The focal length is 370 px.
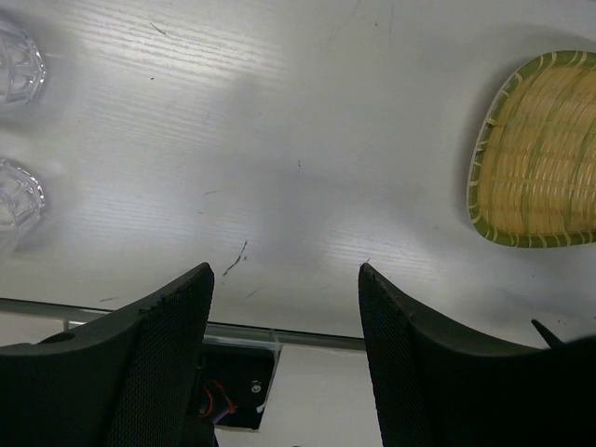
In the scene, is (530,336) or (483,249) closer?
(483,249)

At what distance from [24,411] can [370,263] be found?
0.33m

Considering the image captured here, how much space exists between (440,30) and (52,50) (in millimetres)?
294

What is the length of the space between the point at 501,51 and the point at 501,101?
52 mm

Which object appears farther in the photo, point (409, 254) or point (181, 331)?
point (409, 254)

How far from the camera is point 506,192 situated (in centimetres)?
34.2

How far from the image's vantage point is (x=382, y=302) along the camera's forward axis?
10.5 centimetres

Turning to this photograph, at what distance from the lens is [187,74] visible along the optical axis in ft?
0.91

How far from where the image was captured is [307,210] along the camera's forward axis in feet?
1.08

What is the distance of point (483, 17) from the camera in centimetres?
29.3

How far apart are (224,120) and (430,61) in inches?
6.91

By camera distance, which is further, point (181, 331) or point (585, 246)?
point (585, 246)

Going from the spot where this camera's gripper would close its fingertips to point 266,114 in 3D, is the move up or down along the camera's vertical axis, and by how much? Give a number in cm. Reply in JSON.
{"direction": "up", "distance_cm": 10.8}

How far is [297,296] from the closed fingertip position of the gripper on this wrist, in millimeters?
217

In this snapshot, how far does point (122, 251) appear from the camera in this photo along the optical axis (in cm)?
31.8

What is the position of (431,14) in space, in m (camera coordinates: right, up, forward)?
(0.106, 0.168, 0.286)

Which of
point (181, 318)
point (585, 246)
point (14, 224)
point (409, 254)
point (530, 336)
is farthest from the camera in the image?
point (530, 336)

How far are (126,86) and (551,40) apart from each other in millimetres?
350

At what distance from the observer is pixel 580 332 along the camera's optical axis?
441 mm

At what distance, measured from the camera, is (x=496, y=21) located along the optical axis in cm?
29.5

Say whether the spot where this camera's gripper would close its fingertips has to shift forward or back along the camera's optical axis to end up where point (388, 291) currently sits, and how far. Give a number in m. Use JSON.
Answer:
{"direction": "back", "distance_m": 0.041}

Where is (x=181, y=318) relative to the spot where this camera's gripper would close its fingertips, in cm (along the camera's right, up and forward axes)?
(-2.9, -1.1, -4.0)

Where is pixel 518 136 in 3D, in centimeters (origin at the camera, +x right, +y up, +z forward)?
(19.8, 8.2, 32.6)

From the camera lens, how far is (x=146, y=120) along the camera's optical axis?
0.28 metres

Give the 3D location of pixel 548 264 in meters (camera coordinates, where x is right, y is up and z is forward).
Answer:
(0.271, -0.040, 0.392)

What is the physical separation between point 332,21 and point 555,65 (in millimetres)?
179

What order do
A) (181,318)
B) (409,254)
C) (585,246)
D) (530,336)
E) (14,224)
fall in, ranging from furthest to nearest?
(530,336) > (585,246) > (409,254) > (14,224) > (181,318)
